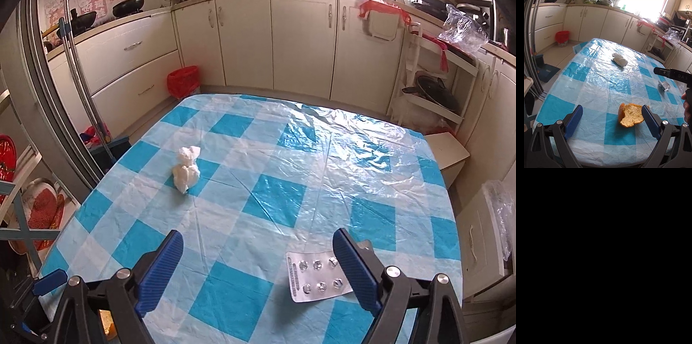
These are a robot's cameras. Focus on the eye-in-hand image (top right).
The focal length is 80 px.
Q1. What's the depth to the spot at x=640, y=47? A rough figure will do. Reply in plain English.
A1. 1136 mm, roughly.

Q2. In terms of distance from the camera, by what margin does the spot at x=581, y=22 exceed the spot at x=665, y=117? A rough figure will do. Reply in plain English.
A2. The spot at x=581, y=22 is 795 mm farther back.

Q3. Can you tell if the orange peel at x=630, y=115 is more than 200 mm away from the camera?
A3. No

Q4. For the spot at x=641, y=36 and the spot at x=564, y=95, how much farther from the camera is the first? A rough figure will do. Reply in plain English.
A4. Looks like 880 mm.

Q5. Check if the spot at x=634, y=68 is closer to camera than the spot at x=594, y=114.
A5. No

